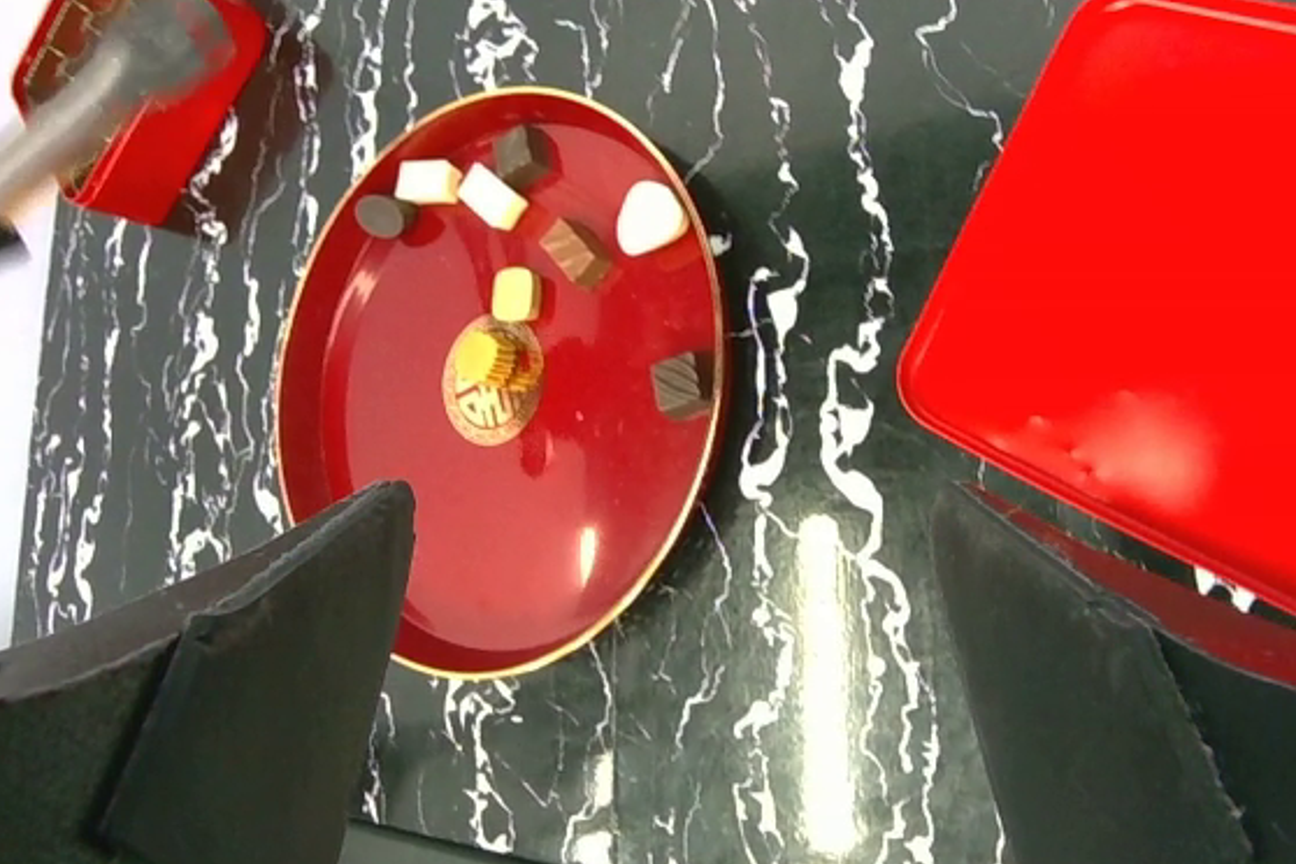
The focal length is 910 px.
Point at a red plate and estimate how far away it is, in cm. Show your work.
Pixel: (546, 526)
Endpoints: (500, 91), (500, 674)
Span in pixels = 674 - 91 = 583 px
Real span ≈ 29.8 cm
Distance = focal length × real span / span in pixels = 910 × 29.8 / 583 = 46.5 cm
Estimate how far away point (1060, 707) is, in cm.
9.9
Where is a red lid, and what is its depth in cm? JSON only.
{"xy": [1167, 317], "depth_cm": 32.4}
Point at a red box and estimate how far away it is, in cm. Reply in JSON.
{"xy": [135, 182], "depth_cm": 65.1}
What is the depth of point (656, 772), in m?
0.410
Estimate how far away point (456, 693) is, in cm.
47.5
